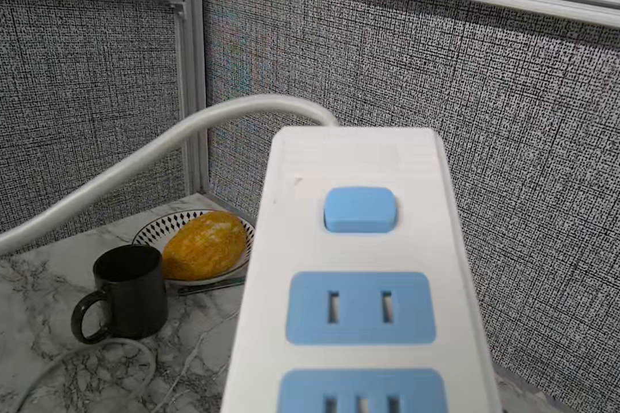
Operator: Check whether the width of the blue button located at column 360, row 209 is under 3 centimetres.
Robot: Yes.
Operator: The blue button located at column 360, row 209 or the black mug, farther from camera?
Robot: The black mug.
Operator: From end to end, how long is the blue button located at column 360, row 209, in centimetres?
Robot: 2.1 centimetres.
